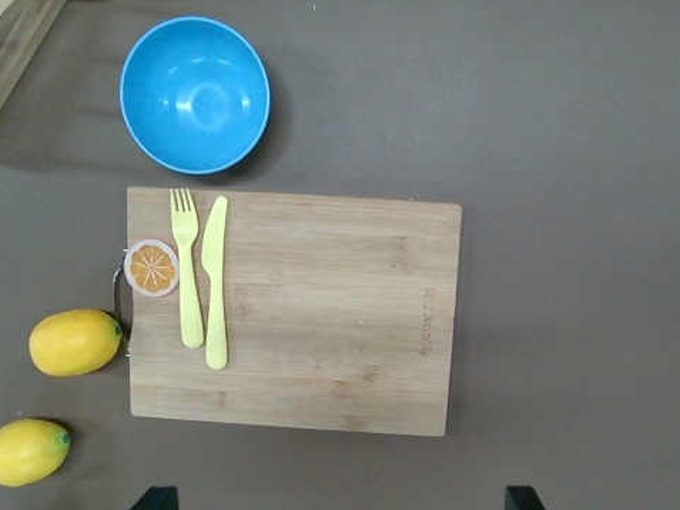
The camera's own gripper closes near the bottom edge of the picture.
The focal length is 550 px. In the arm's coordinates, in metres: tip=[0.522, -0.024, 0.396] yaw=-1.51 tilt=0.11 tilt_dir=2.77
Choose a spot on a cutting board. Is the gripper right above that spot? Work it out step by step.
Cutting board: pixel (340, 284)
Spot straight below the gripper: (384, 280)
Error right in the image ~ -0.044 m
Error up in the image ~ -0.003 m
Image right, in the arm's axes = (cos(yaw), sin(yaw)) = (cos(-1.51), sin(-1.51)) = (0.061, -0.998)
Image up, in the arm's axes = (-sin(yaw), cos(yaw)) = (0.998, 0.061)
Move = error right * image right + error up * image up = -0.044 * (0.061, -0.998) + (-0.003) * (0.998, 0.061) = (-0.006, 0.044) m
New position = tip + move = (0.522, -0.024) + (-0.006, 0.044) = (0.516, 0.020) m
Length of the move = sqrt((-0.006)**2 + 0.044**2) = 0.044 m
Lined up (within 0.02 m)? 0.044 >= 0.02, so no
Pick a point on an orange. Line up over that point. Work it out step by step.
Orange: pixel (150, 262)
Spot straight below the gripper: (384, 280)
Error right in the image ~ -0.231 m
Error up in the image ~ 0.022 m
Image right, in the arm's axes = (cos(yaw), sin(yaw)) = (cos(-1.51), sin(-1.51)) = (0.061, -0.998)
Image up, in the arm's axes = (-sin(yaw), cos(yaw)) = (0.998, 0.061)
Move = error right * image right + error up * image up = -0.231 * (0.061, -0.998) + 0.022 * (0.998, 0.061) = (0.008, 0.232) m
New position = tip + move = (0.522, -0.024) + (0.008, 0.232) = (0.530, 0.208) m
Length of the move = sqrt(0.008**2 + 0.232**2) = 0.232 m
Lined up before the move (within 0.02 m)? 0.232 >= 0.02, so no
